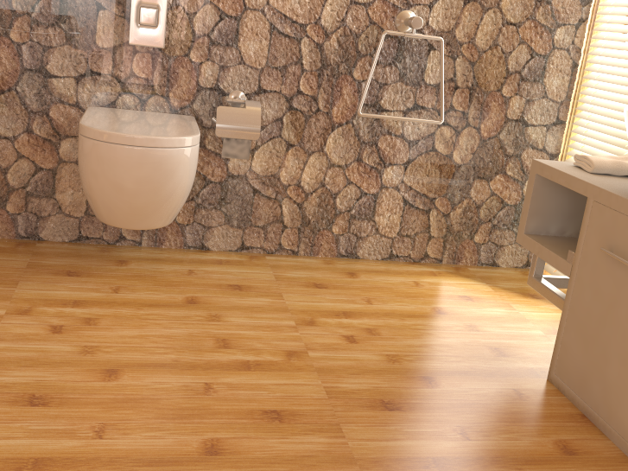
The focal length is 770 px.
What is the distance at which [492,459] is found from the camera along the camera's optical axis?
1734mm

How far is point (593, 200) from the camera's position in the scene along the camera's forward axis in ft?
6.59

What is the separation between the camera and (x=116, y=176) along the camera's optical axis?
226 cm

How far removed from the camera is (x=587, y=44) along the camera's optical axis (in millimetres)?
2945

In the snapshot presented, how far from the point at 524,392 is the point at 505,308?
0.67 metres

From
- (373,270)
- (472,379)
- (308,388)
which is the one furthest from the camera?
(373,270)

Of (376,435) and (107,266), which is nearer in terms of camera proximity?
(376,435)

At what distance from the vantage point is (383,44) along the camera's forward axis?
2784mm

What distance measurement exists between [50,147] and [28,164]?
0.10 m

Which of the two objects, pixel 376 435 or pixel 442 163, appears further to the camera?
pixel 442 163

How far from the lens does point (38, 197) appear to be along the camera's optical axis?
8.84 feet

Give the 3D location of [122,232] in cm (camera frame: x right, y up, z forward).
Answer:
(-70, 1, 279)

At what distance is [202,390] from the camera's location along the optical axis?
1.87m

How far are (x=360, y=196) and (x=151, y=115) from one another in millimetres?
848

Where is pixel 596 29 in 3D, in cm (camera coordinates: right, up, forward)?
(107, 78, 290)

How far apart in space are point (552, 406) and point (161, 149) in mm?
1297

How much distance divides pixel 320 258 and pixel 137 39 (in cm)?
106

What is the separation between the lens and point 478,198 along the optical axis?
3043 mm

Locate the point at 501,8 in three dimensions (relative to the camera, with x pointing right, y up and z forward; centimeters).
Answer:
(70, 84, 283)

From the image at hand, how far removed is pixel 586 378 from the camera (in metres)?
2.00

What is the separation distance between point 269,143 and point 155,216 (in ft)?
1.91

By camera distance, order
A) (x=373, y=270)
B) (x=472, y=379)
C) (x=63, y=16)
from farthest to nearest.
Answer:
(x=373, y=270), (x=63, y=16), (x=472, y=379)

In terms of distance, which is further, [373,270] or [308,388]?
[373,270]
